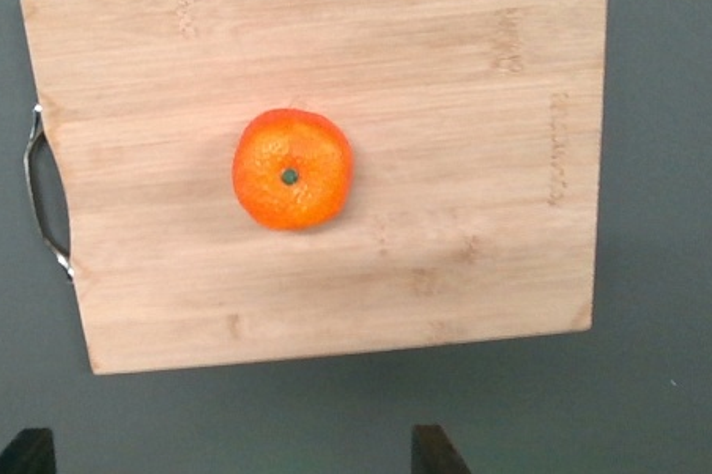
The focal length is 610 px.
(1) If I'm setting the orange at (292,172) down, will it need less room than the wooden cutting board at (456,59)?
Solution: yes
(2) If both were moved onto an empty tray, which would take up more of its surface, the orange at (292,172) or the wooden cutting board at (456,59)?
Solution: the wooden cutting board
